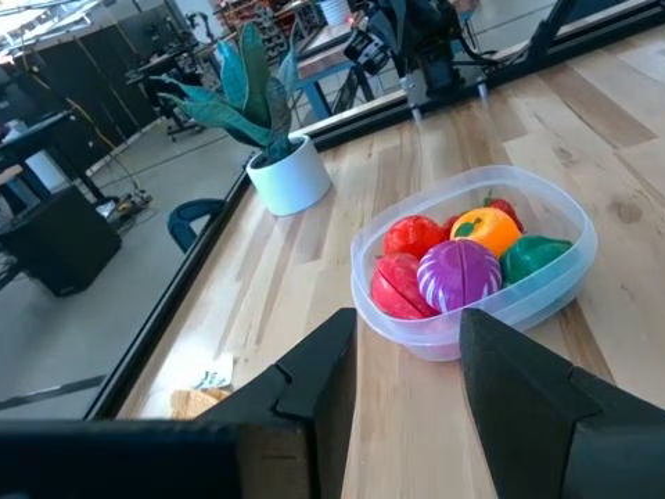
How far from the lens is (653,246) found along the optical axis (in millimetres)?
296

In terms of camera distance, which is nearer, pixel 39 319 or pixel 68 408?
pixel 68 408

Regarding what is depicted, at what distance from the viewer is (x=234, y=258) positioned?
58.6 cm

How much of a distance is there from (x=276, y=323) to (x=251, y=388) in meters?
0.364

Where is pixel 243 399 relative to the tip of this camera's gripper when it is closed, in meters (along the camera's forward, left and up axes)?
(-0.043, 0.033, -0.001)

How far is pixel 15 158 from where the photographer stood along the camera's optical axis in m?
3.807

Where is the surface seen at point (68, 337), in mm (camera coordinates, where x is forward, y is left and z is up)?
(2982, 1656, -556)

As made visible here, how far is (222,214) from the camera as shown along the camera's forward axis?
69.8 cm

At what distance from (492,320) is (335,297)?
0.327 metres

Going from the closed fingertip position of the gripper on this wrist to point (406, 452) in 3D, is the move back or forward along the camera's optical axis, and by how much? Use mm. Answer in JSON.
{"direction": "forward", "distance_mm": 154}

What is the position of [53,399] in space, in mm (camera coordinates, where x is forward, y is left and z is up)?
(2450, 1439, -780)

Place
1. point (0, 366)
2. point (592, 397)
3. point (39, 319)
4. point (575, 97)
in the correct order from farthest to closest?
point (39, 319) > point (0, 366) > point (575, 97) > point (592, 397)

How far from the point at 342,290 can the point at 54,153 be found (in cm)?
467.8

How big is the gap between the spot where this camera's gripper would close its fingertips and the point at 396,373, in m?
0.215

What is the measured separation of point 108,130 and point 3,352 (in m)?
2.541

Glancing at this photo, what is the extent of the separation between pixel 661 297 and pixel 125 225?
472.3cm

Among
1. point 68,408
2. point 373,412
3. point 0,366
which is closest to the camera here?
point 373,412

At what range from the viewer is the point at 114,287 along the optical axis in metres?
3.343

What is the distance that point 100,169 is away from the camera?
5.171 metres

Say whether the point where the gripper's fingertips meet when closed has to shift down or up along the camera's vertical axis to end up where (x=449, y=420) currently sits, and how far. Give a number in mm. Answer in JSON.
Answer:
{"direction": "down", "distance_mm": 83}

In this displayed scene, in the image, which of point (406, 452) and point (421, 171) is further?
point (421, 171)

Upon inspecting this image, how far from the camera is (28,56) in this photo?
14.093 feet

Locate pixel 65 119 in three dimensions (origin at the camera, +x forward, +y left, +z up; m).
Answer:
(4.049, 2.261, 1.106)

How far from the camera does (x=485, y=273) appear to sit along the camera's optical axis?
0.275 m

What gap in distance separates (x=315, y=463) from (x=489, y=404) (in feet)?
0.128

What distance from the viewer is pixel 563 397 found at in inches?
2.41

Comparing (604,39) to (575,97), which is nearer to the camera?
(575,97)
